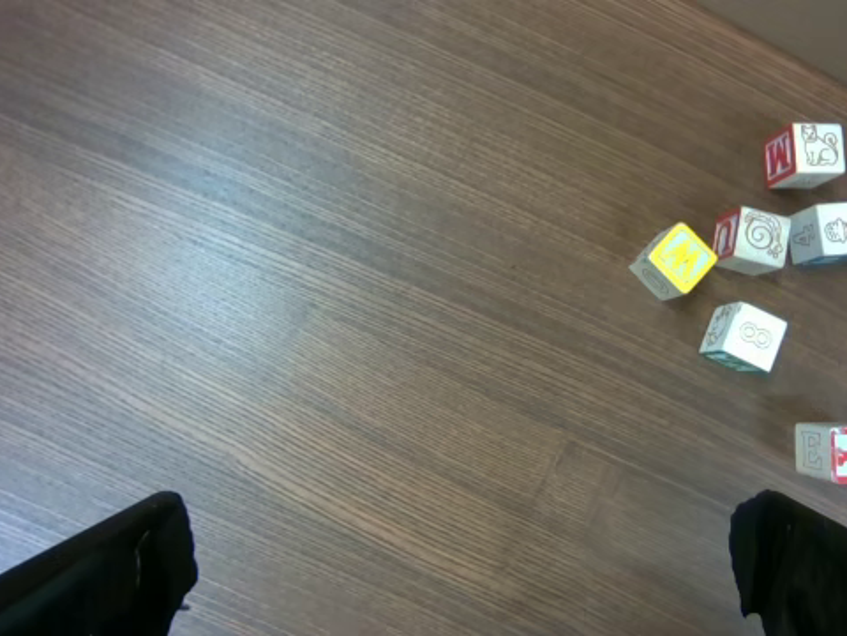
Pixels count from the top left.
To tow the pale cube at (x=743, y=336) further from the centre of the photo, which side of it should the rope be tied to, right or left?
right
A curtain is lowered over the photo from its top edge. Which of the plain cube at (x=807, y=161) or the pale cube at (x=743, y=336) gets covered first?
the plain cube
If the next step is grabbing the pale cube at (x=743, y=336), which way, left or right in the camera image, should the gripper head?
right
